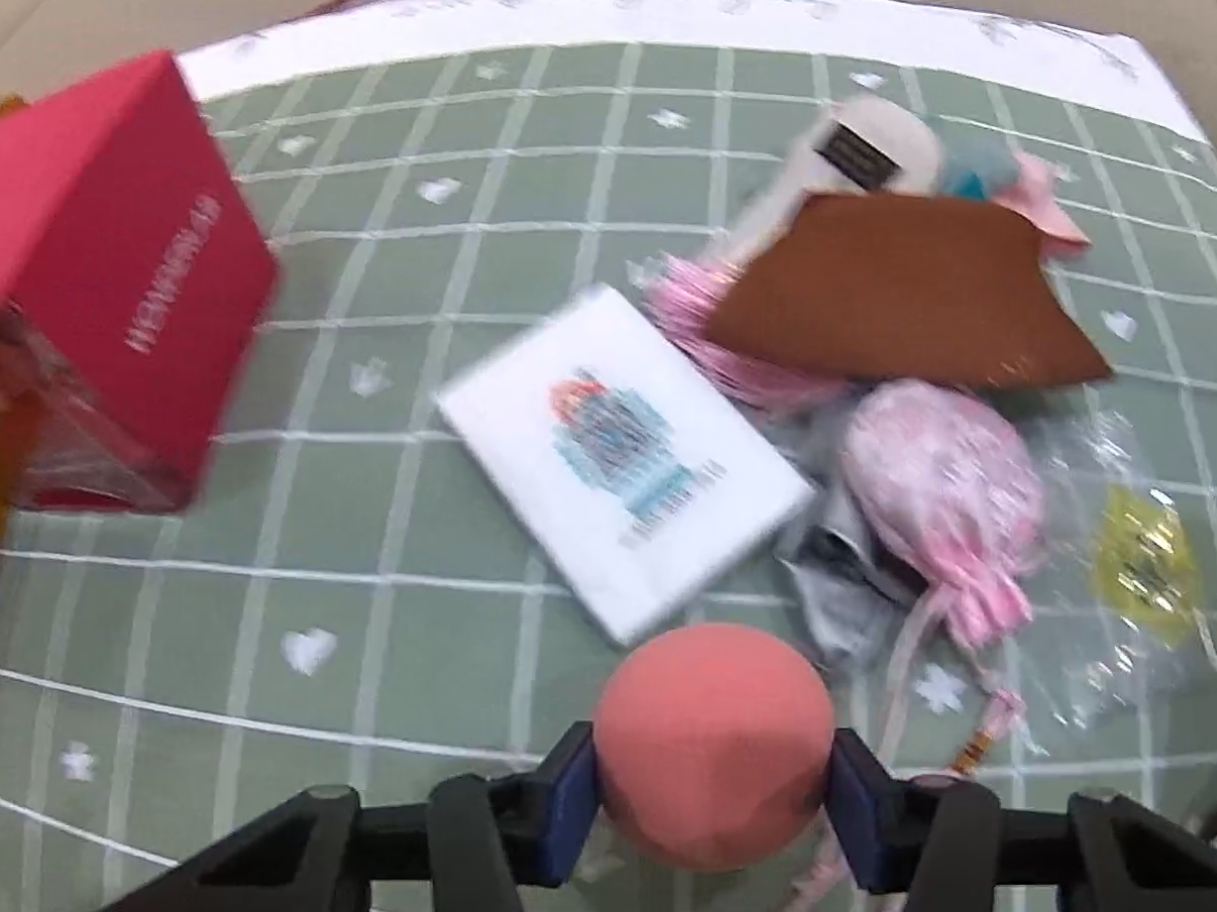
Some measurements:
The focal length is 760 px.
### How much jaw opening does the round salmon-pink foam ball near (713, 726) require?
about 1.6 inches

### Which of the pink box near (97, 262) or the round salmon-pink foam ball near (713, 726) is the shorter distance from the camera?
the round salmon-pink foam ball

